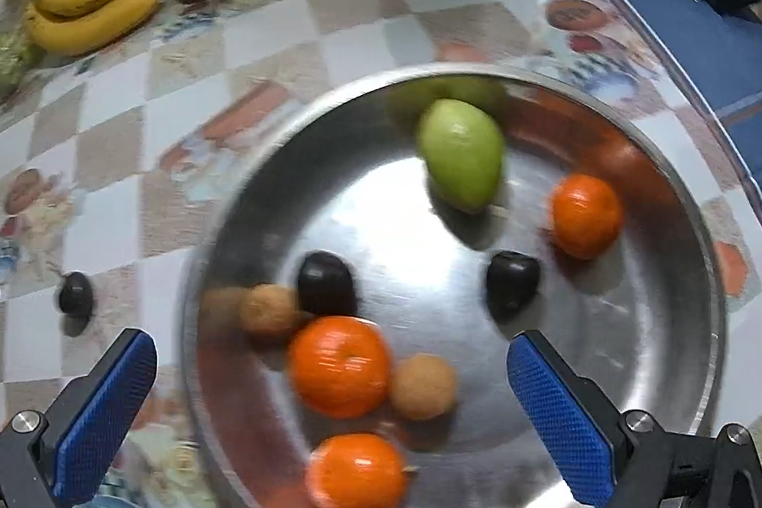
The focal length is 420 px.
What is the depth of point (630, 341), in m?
0.146
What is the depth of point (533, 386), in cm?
9.0
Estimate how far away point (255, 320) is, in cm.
17.0
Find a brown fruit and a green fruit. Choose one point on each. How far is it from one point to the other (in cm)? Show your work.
Brown fruit: at (423, 382), depth ≈ 14.4 cm
Green fruit: at (460, 143), depth ≈ 17.1 cm
Difference in the image plane ≈ 9.6 cm
Depth difference = 17.1 - 14.4 = 2.7 cm
Total distance = √(difference in the image plane² + depth difference²) = √(9.6² + 2.7²) = 10.0 cm
